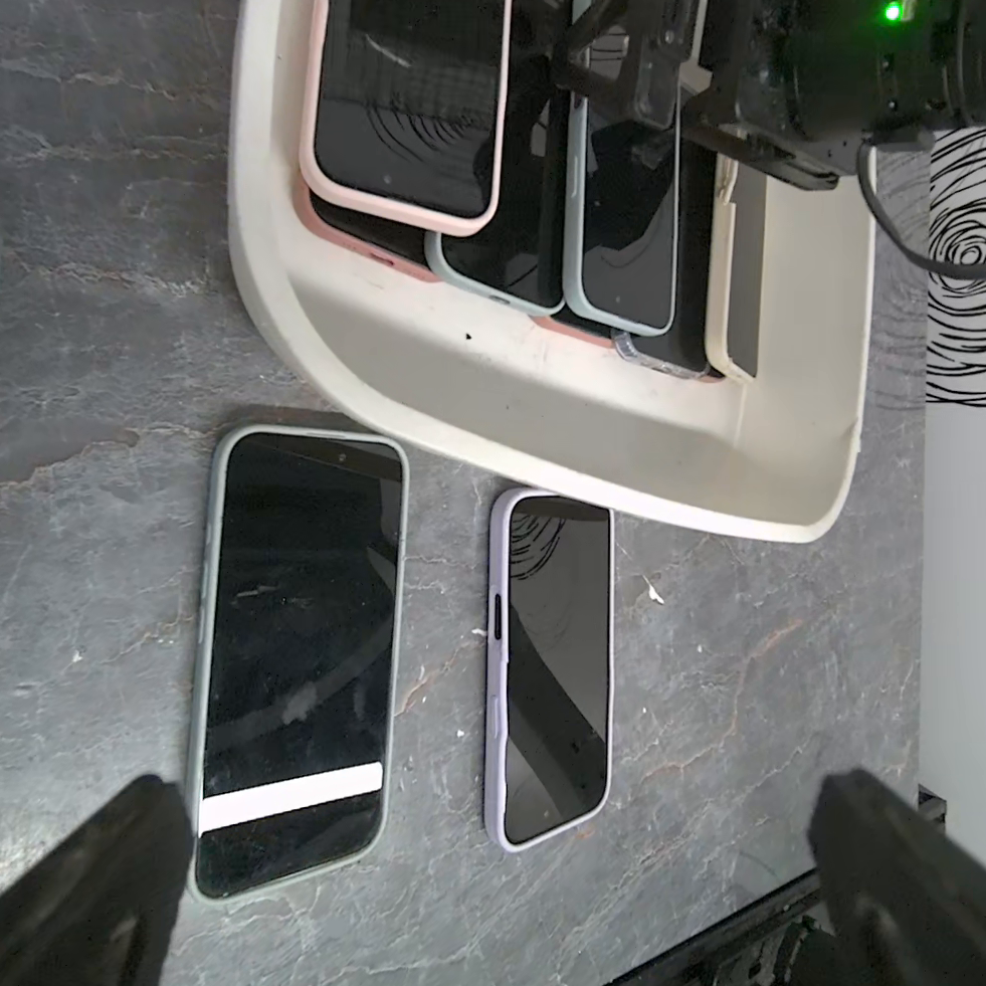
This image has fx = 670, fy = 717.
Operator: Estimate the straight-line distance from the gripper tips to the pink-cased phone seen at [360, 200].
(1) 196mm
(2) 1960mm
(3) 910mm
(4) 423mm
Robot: (1)
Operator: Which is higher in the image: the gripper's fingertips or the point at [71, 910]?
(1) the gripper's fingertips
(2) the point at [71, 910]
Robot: (1)
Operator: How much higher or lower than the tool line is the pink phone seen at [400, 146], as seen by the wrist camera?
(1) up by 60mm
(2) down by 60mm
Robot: (1)
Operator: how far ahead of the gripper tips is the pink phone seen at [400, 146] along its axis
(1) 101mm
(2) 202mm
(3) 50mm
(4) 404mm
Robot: (2)
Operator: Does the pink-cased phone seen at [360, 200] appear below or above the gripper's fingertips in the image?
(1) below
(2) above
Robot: (2)
